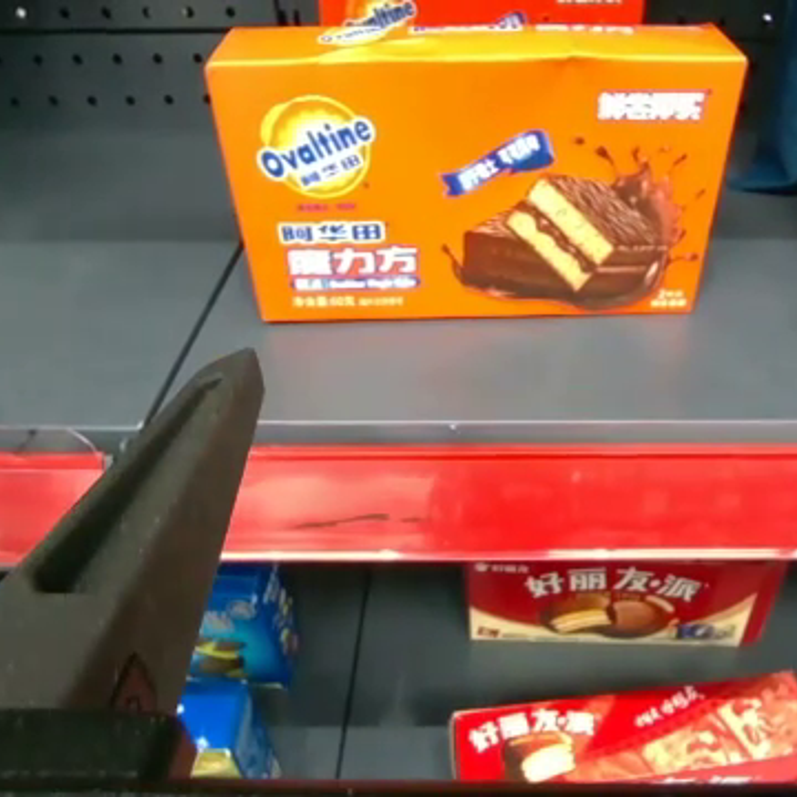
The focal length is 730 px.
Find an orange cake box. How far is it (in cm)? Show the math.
Pixel: (474, 169)
Endpoints: (230, 174), (723, 170)
Size in pixels = √((723 − 230)² + (174 − 170)²) = 493 px
Real size ≈ 20.4 cm
Distance from the camera = focal length × real size / size in pixels = 730 × 20.4 / 493 = 30.2 cm
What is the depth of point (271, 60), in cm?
26.3
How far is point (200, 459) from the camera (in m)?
0.098
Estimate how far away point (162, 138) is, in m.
0.485
